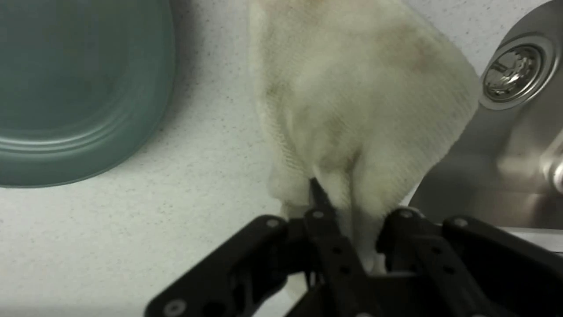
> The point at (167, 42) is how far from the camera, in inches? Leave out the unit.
9.0
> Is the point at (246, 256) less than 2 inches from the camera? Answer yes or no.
No.
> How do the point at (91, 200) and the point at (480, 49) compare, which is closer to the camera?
point at (480, 49)
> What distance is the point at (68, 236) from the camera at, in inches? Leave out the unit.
13.6
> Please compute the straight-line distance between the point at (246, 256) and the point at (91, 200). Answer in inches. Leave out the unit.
11.0
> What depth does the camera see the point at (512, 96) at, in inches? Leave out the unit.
19.7
